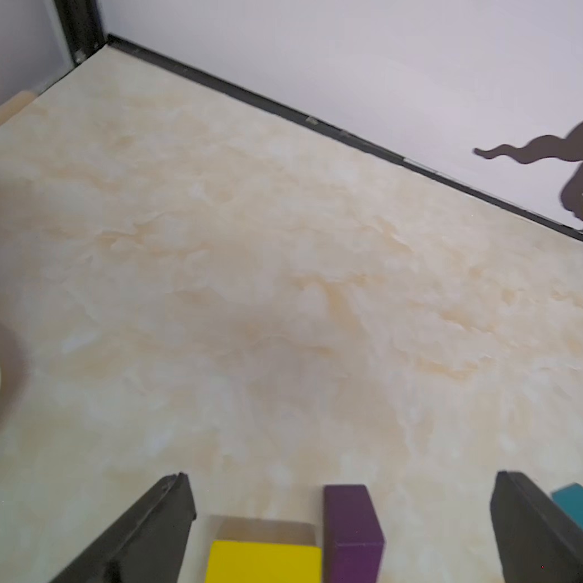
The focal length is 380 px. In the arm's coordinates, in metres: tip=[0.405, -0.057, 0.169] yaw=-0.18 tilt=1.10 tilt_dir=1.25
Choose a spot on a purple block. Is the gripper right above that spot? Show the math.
Purple block: pixel (351, 544)
Going straight down, the gripper lands at: (269, 538)
Offset right in the image ~ 0.041 m
Offset up in the image ~ -0.004 m
Image right, in the arm's axes = (cos(yaw), sin(yaw)) = (cos(-0.18), sin(-0.18)) = (0.984, -0.179)
Image up, in the arm's axes = (-sin(yaw), cos(yaw)) = (0.179, 0.984)
Move = offset right * image right + offset up * image up = 0.041 * (0.984, -0.179) + (-0.004) * (0.179, 0.984) = (0.040, -0.011) m
Goal = tip + move = (0.405, -0.057) + (0.040, -0.011) = (0.445, -0.068) m
Length of the move = sqrt(0.040**2 + (-0.011)**2) = 0.041 m
Lined up (within 0.02 m)? 0.041 >= 0.02, so no
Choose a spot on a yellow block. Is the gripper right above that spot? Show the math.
Yellow block: pixel (261, 579)
Going straight down, the gripper lands at: (269, 538)
Offset right in the image ~ -0.004 m
Offset up in the image ~ -0.018 m
Image right, in the arm's axes = (cos(yaw), sin(yaw)) = (cos(-0.18), sin(-0.18)) = (0.984, -0.179)
Image up, in the arm's axes = (-sin(yaw), cos(yaw)) = (0.179, 0.984)
Move = offset right * image right + offset up * image up = -0.004 * (0.984, -0.179) + (-0.018) * (0.179, 0.984) = (-0.007, -0.017) m
Goal = tip + move = (0.405, -0.057) + (-0.007, -0.017) = (0.398, -0.074) m
Length of the move = sqrt((-0.007)**2 + (-0.017)**2) = 0.018 m
Lined up (within 0.02 m)? 0.018 < 0.02, so yes
